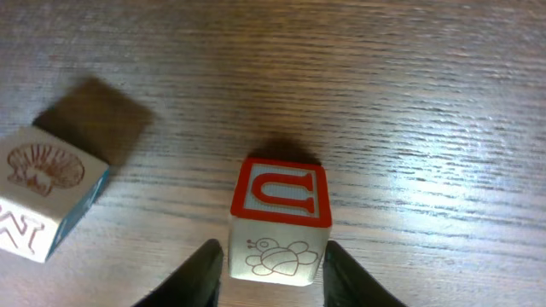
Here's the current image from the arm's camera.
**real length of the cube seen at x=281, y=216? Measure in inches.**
Maybe 1.6 in.

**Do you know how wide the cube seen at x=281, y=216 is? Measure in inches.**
About 1.1 in, judging by the image.

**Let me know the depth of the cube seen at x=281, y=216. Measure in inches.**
About 3.2 in from the camera.

